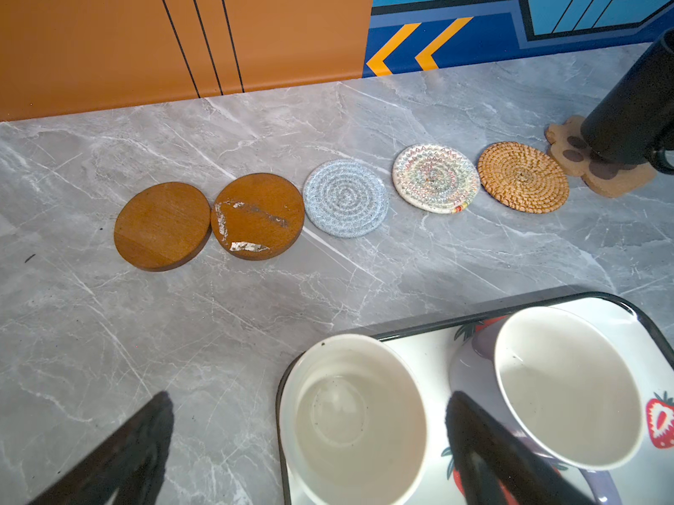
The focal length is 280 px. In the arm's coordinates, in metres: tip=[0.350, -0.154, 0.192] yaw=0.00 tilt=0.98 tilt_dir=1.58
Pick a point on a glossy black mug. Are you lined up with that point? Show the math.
Glossy black mug: at (639, 111)
Where the gripper would land, going straight down: (308, 416)
Error right in the image ≈ 0.345 m
Error up in the image ≈ 0.257 m
Image right, in the arm's axes = (cos(yaw), sin(yaw)) = (cos(0.00), sin(0.00)) = (1.000, 0.000)
Image up, in the arm's axes = (-sin(yaw), cos(yaw)) = (0.000, 1.000)
Move = error right × image right + error up × image up = 0.345 × (1.000, 0.000) + 0.257 × (0.000, 1.000) = (0.345, 0.257) m
New position = tip + move = (0.350, -0.154) + (0.345, 0.257) = (0.695, 0.103) m
Length of the move = √(0.345² + 0.257²) = 0.430 m
Lined up (within 0.02 m)? 0.430 ≥ 0.02, so no
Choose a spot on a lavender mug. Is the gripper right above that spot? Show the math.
Lavender mug: at (541, 369)
Where the gripper would land, going straight down: (308, 416)
Error right in the image ≈ 0.194 m
Error up in the image ≈ 0.031 m
Image right, in the arm's axes = (cos(yaw), sin(yaw)) = (cos(0.00), sin(0.00)) = (1.000, 0.000)
Image up, in the arm's axes = (-sin(yaw), cos(yaw)) = (0.000, 1.000)
Move = error right × image right + error up × image up = 0.194 × (1.000, 0.000) + 0.031 × (0.000, 1.000) = (0.194, 0.031) m
New position = tip + move = (0.350, -0.154) + (0.194, 0.031) = (0.544, -0.123) m
Length of the move = √(0.194² + 0.031²) = 0.196 m
Lined up (within 0.02 m)? 0.196 ≥ 0.02, so no
